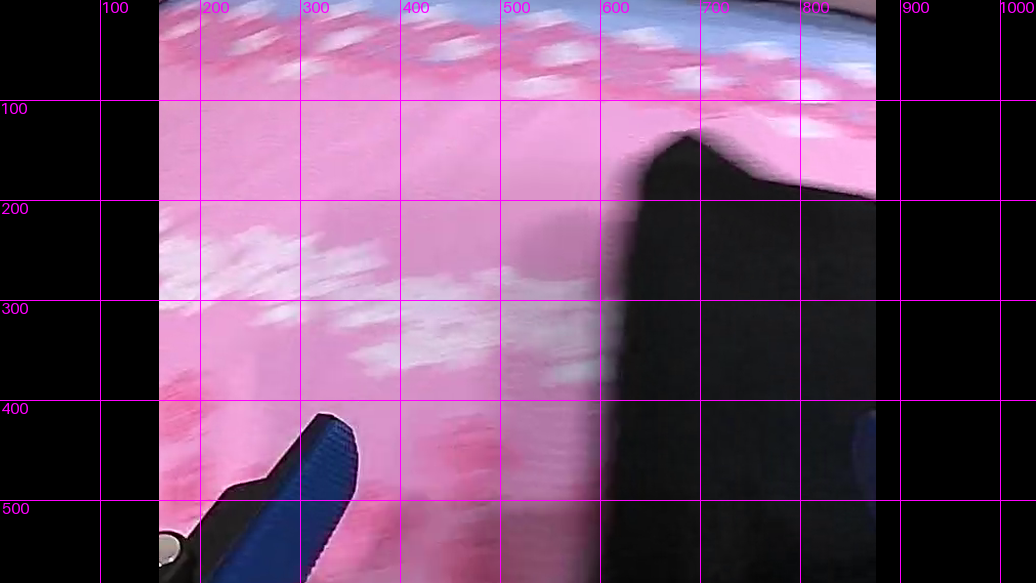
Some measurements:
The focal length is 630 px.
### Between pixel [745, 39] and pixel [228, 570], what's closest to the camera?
Between pixel [745, 39] and pixel [228, 570], the one more in the foreground is pixel [228, 570].

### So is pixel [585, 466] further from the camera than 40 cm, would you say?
Nope.

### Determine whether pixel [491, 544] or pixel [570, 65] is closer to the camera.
The nearer to the camera, of pixel [491, 544] and pixel [570, 65], is pixel [491, 544].

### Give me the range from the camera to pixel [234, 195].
In camera coordinates, pixel [234, 195] has a depth of 35.0 cm.

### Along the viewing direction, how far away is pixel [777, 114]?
Judging by eye, pixel [777, 114] is 40.4 cm from the camera.

